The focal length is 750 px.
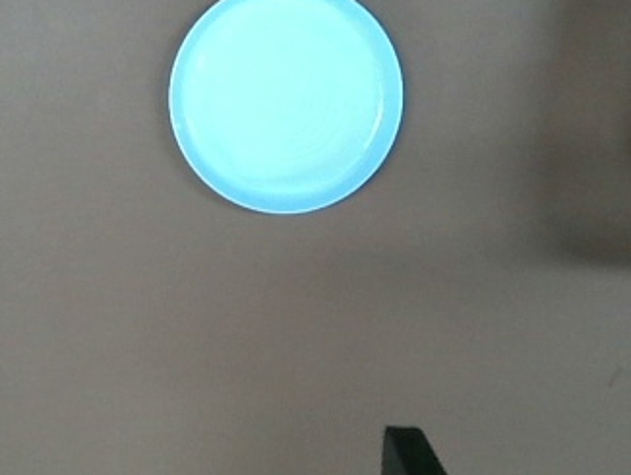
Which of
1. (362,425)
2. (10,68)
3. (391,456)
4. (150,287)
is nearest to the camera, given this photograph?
(391,456)

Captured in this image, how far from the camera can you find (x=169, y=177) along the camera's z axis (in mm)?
617

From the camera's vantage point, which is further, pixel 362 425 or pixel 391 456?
pixel 362 425

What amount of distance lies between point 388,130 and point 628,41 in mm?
207

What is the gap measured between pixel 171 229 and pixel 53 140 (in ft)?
0.407

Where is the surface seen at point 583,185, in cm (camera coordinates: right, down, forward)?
(21.9, -4.5, 65.8)

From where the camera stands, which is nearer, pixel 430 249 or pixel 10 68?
pixel 10 68

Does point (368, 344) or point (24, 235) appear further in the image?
point (368, 344)

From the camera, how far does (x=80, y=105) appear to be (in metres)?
0.596

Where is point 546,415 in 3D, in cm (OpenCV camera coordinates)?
(19.8, 15.3, 69.9)

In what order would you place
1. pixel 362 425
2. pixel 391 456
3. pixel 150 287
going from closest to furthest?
1. pixel 391 456
2. pixel 150 287
3. pixel 362 425

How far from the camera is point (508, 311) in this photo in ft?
2.213

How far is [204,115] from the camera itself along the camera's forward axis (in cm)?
60.3

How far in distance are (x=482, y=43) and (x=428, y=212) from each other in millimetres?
144

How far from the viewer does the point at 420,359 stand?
26.59 inches

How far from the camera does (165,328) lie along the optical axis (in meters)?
0.645

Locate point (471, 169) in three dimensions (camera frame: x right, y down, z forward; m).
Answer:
(0.127, -0.057, 0.644)

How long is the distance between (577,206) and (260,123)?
274 mm

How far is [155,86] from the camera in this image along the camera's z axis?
1.969ft

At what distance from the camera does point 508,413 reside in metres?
0.695

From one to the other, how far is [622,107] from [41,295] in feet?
1.673

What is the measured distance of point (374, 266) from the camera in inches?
25.72

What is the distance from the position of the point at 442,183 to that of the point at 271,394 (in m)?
0.233
